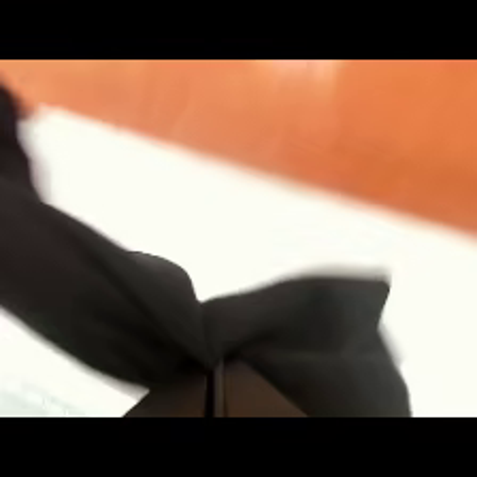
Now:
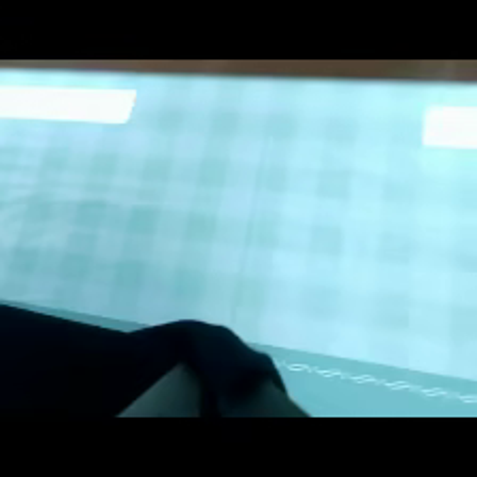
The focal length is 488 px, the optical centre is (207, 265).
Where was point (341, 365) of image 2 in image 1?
out of view
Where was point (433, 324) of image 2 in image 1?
out of view
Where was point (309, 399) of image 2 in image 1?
out of view
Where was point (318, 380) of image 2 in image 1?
out of view
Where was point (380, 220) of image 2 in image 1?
out of view
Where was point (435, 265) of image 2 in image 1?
out of view
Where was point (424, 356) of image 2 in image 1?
out of view
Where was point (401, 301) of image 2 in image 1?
out of view
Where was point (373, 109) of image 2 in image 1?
out of view
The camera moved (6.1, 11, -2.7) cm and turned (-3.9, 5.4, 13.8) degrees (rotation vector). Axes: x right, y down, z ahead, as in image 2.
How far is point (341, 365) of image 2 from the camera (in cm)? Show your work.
In image 1: out of view, so can't triangulate
Depth: about 54.9 cm
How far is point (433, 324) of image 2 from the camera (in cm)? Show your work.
In image 1: out of view, so can't triangulate
Depth: about 54.3 cm
